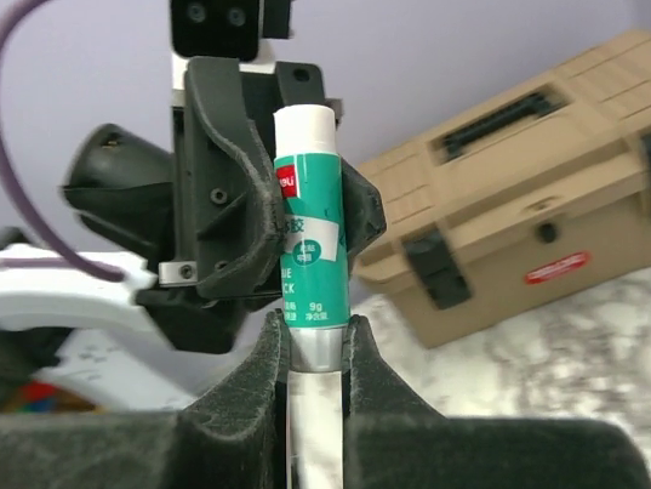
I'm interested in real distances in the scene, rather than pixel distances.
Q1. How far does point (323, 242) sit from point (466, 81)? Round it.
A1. 26 in

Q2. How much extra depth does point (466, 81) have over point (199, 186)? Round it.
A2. 20 in

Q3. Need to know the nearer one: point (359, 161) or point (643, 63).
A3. Point (643, 63)

